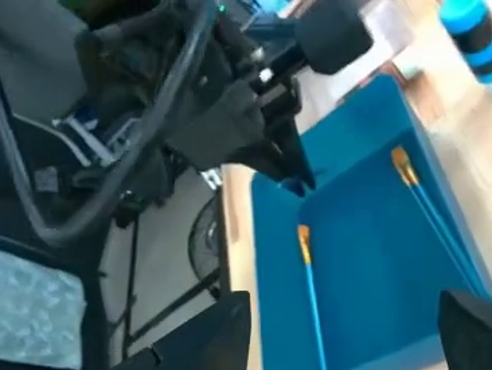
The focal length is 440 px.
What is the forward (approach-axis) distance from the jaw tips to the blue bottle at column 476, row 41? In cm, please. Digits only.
26.8
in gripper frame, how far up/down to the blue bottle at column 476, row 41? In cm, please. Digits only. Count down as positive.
-8.0
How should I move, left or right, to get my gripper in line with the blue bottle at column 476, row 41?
right
